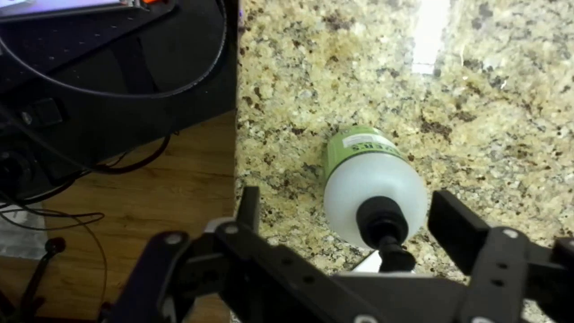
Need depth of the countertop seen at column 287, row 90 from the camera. 0.314 metres
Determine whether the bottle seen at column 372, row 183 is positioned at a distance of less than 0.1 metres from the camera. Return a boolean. False
